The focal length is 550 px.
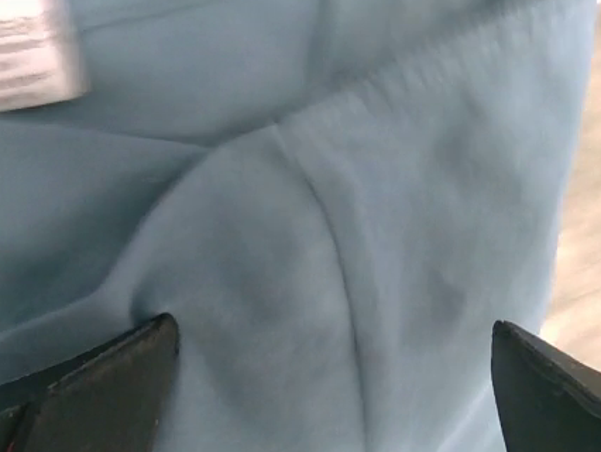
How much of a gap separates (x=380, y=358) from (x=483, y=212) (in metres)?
0.060

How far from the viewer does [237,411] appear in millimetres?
164

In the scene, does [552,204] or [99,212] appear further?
[552,204]

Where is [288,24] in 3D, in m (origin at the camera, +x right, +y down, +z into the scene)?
(-0.003, -0.050, 0.143)

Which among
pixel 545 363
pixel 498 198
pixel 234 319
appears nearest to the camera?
pixel 545 363

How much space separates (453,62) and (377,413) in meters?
0.117

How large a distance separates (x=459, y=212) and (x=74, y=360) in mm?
123

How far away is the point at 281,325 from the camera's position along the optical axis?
162 mm

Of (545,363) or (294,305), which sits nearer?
(545,363)

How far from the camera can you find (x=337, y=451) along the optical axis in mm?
184

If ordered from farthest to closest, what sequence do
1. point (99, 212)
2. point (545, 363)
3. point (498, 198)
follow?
point (498, 198) → point (99, 212) → point (545, 363)

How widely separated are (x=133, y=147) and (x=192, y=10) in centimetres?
3.4

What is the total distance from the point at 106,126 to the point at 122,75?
12mm

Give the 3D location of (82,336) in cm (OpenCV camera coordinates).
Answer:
(-5.3, 2.7, 13.8)

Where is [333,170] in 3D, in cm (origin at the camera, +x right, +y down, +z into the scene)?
(1.0, -1.6, 15.8)

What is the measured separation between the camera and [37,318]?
135 mm

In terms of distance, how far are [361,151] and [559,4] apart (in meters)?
0.081

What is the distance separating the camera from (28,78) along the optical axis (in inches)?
4.88

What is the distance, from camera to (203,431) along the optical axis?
15.9 centimetres

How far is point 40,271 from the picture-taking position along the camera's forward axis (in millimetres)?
135

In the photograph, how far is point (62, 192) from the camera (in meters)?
0.132

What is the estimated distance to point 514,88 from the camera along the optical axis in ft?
0.572

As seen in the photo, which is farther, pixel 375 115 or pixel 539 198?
pixel 539 198
